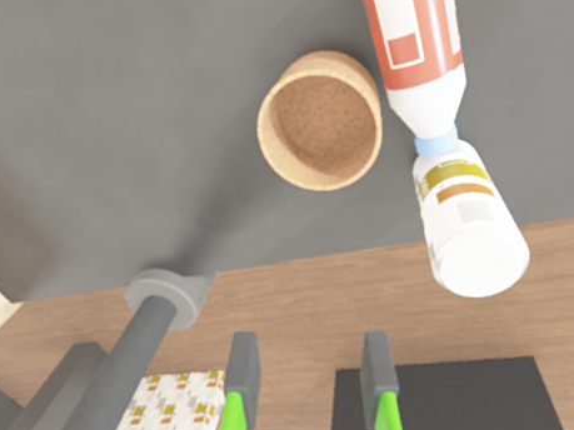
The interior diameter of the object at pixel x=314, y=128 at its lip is 80 millimeters.
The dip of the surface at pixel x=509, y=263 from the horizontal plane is 0°.
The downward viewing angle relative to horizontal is 55°.
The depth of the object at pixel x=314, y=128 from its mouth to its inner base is 56 millimeters.
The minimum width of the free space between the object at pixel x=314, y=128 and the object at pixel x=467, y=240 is 44 millimeters.
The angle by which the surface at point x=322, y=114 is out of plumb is 90°.
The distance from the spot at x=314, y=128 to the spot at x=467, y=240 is 165 millimeters.
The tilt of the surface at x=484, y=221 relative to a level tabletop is 89°.
